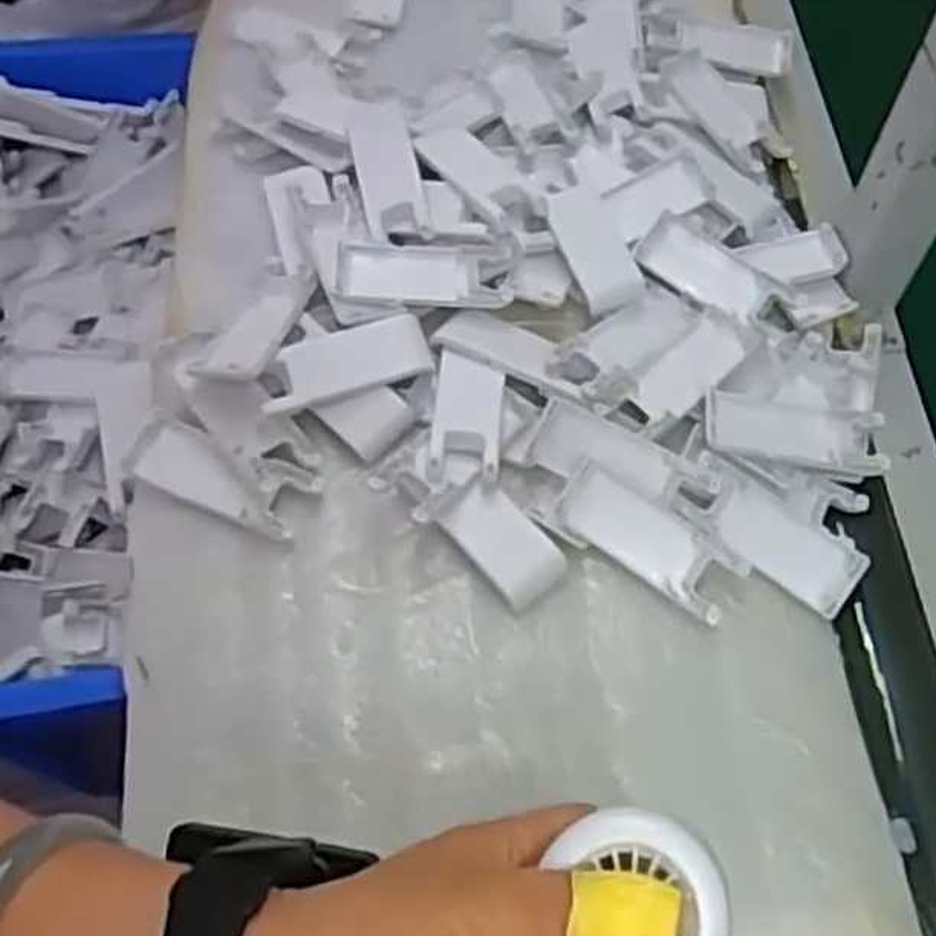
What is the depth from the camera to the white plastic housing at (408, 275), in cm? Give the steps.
Edge pixels: (329, 288), (512, 296)
Actual size across the view ~ 10.9 cm
Apparent size = sqrt((512 - 329)**2 + (296 - 288)**2) = 183 px
Focal length ~ 1080 px
Distance from the camera = focal length * actual size / apparent size = 1080 * 10.9 / 183 = 64.3 cm
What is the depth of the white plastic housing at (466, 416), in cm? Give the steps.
Edge pixels: (454, 351), (441, 483)
Actual size across the view ~ 7.3 cm
Apparent size = sqrt((454 - 441)**2 + (483 - 351)**2) = 133 px
Distance from the camera = focal length * actual size / apparent size = 1080 * 7.3 / 133 = 59.3 cm
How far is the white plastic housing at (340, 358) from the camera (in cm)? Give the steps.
Edge pixels: (270, 400), (431, 354)
Actual size across the view ~ 9.4 cm
Apparent size = sqrt((431 - 270)**2 + (400 - 354)**2) = 167 px
Distance from the camera = focal length * actual size / apparent size = 1080 * 9.4 / 167 = 60.8 cm
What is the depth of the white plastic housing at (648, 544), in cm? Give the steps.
Edge pixels: (558, 504), (718, 605)
Actual size across the view ~ 10.2 cm
Apparent size = sqrt((718 - 558)**2 + (605 - 504)**2) = 189 px
Distance from the camera = focal length * actual size / apparent size = 1080 * 10.2 / 189 = 58.3 cm
